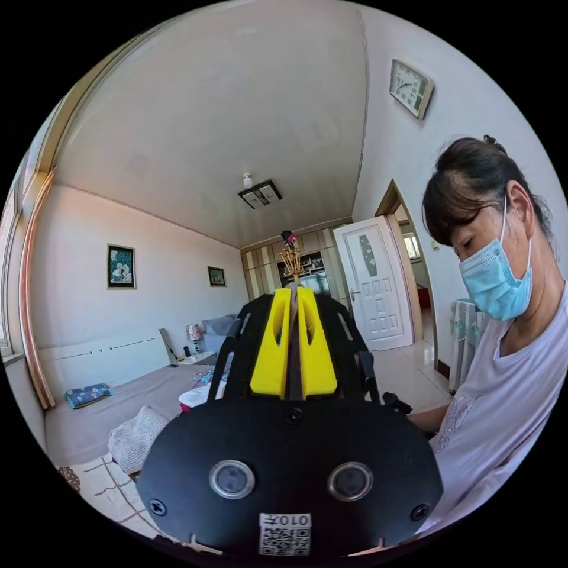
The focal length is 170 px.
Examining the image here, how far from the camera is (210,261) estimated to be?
3505 millimetres

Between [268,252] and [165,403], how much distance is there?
409.5cm

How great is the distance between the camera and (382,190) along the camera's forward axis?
186.0cm

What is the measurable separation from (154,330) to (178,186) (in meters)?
2.12

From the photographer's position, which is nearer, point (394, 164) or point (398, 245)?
point (394, 164)

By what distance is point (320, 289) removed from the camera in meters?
4.40

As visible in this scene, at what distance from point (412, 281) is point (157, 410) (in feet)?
11.57

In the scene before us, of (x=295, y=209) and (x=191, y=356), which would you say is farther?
(x=295, y=209)

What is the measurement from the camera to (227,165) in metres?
1.77

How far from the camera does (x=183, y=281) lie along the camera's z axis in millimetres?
2702

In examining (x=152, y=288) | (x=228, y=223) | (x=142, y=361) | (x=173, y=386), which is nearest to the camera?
(x=173, y=386)

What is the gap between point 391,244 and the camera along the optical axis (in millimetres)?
2340

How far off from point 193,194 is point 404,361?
4078mm

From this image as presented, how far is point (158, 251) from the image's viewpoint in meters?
2.26

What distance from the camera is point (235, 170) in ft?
6.28

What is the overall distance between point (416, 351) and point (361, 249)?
1892 millimetres

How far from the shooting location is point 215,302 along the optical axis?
3.38 m

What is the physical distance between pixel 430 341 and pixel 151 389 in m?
3.96

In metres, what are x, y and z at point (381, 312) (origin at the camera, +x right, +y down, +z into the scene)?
(1.600, 0.373, 2.480)

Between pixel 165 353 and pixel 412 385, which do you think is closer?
pixel 412 385

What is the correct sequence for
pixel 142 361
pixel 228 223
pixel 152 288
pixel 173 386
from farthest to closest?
pixel 228 223, pixel 152 288, pixel 142 361, pixel 173 386

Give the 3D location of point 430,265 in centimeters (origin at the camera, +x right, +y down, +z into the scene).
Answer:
(154.8, -25.2, 136.4)

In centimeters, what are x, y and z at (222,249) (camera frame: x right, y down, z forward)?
(-159.2, -101.8, 397.5)
